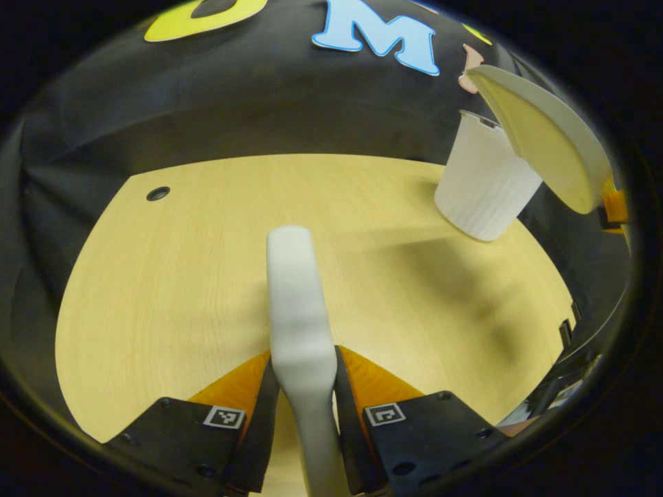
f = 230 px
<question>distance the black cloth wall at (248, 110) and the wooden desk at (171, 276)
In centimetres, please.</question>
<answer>Just about 42.7 centimetres.</answer>
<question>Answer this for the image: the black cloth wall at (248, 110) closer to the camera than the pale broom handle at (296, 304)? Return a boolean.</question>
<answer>false</answer>
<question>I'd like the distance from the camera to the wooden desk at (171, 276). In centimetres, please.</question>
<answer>About 24.1 centimetres from the camera.</answer>
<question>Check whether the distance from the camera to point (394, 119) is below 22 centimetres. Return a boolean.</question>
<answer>false</answer>
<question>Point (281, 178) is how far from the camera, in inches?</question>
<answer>17.3 inches.</answer>
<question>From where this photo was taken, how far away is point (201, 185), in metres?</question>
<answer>Depth: 0.392 metres.</answer>
